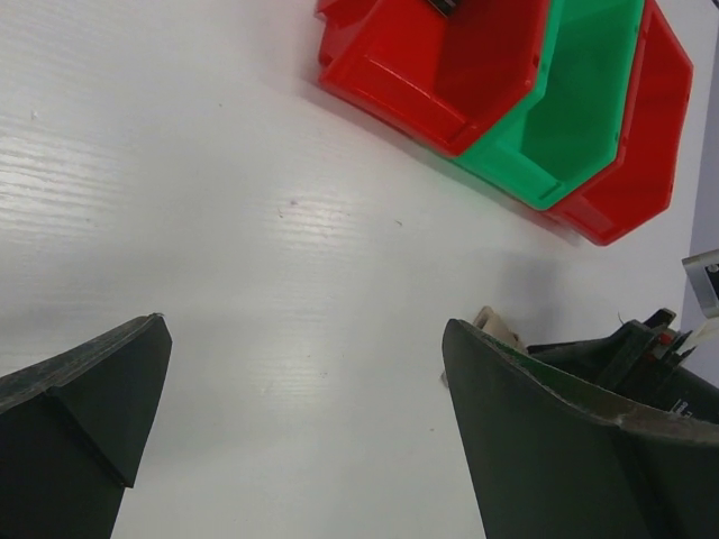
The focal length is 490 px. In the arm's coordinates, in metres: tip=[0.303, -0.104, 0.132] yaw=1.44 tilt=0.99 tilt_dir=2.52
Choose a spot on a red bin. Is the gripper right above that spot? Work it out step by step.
Red bin: at (625, 197)
Spot straight below the gripper: (169, 293)
Offset right in the picture ≈ 0.424 m
Offset up in the picture ≈ 0.074 m
Picture right, in the arm's axes = (cos(yaw), sin(yaw)) = (cos(1.44), sin(1.44)) = (0.130, 0.991)
Picture up, in the arm's axes = (-sin(yaw), cos(yaw)) = (-0.991, 0.130)
Move = offset right · picture right + offset up · picture up = 0.424 · (0.130, 0.991) + 0.074 · (-0.991, 0.130) = (-0.018, 0.430) m
Goal = tip + move = (0.303, -0.104) + (-0.018, 0.430) = (0.285, 0.326) m
Distance to move = √((-0.018)² + 0.430²) = 0.430 m
Lined up (within 0.02 m)? 0.430 ≥ 0.02, so no
